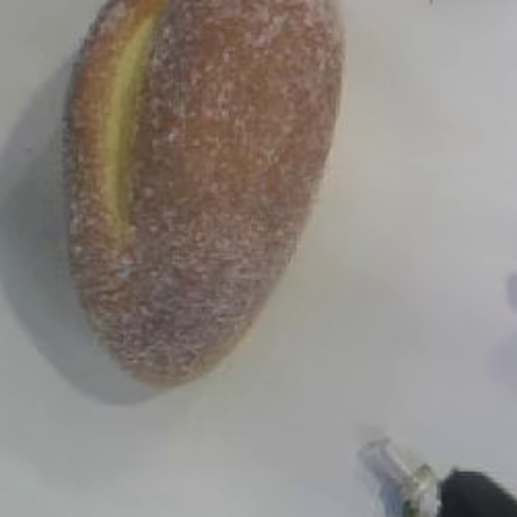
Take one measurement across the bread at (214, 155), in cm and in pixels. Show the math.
Real span ≈ 5.6 cm
Edge pixels: (67, 126), (320, 176)
Span in pixels = sqrt((320 - 67)^2 + (176 - 126)^2) = 258 px
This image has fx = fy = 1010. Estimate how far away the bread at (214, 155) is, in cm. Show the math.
Depth = focal length * real span / span in pixels = 1010 * 5.6 / 258 = 21.9 cm
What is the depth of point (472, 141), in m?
0.270
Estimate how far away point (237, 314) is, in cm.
22.3
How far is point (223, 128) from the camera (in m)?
0.212
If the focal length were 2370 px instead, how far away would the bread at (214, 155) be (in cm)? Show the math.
Depth = focal length * real span / span in pixels = 2370 * 5.6 / 258 = 51.4 cm
